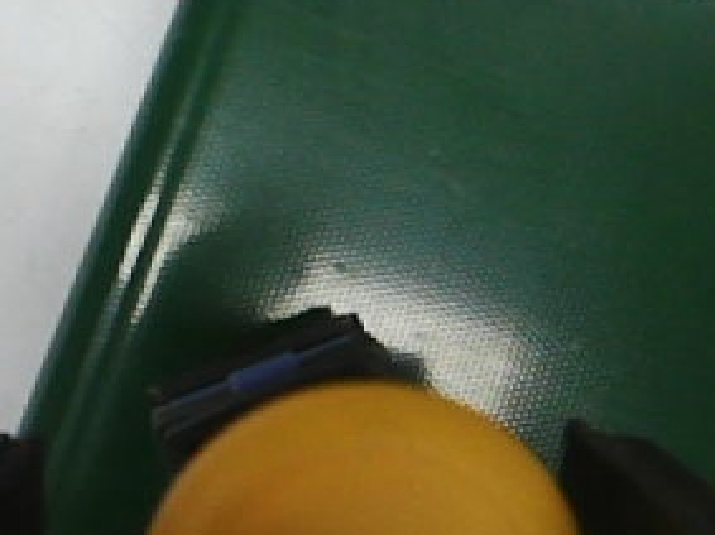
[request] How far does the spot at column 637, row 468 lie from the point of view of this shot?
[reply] Roughly 4.6 inches
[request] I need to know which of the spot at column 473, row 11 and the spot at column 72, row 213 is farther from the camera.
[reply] The spot at column 72, row 213
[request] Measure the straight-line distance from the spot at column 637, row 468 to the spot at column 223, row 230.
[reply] Roughly 3.1 inches
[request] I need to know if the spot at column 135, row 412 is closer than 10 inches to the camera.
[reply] Yes
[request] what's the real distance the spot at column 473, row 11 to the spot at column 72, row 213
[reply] Roughly 4.0 inches
